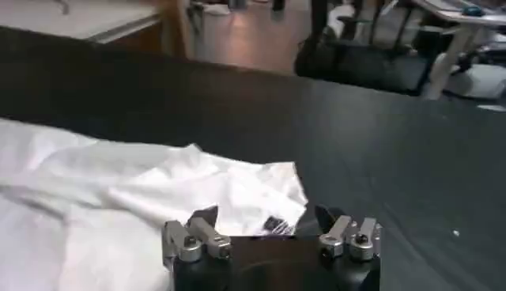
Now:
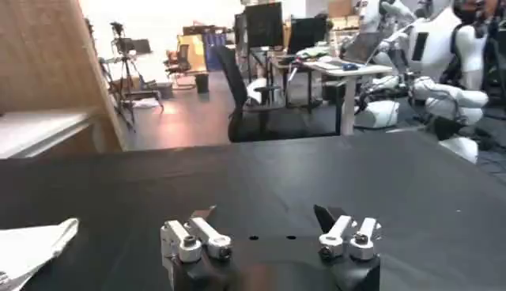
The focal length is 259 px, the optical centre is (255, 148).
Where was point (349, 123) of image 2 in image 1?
[438, 84]
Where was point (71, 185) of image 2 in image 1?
[131, 82]
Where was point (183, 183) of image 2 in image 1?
[240, 109]
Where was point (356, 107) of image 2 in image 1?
[457, 66]
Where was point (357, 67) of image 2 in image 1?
[484, 13]
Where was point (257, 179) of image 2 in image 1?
[321, 126]
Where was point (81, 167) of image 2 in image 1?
[143, 65]
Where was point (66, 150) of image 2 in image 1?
[135, 44]
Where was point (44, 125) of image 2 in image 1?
[117, 12]
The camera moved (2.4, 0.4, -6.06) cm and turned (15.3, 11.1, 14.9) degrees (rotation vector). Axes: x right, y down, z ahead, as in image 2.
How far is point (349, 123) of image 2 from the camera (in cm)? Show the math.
Same point in image 1: (438, 84)
Lens distortion: small
With the camera's turn undone = (438, 84) rotated by (-15.3, -11.1, -14.9) degrees = (355, 124)
Disparity in x = 355 - 349 = 6 px, too small to triangulate
Estimated depth: about 180.8 cm
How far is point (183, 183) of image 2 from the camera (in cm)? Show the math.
Same point in image 1: (240, 109)
Lens distortion: small
With the camera's turn undone = (240, 109) rotated by (-15.3, -11.1, -14.9) degrees = (188, 190)
Disparity in y = 190 - 183 = 7 px, too small to triangulate
Estimated depth: about 51.6 cm
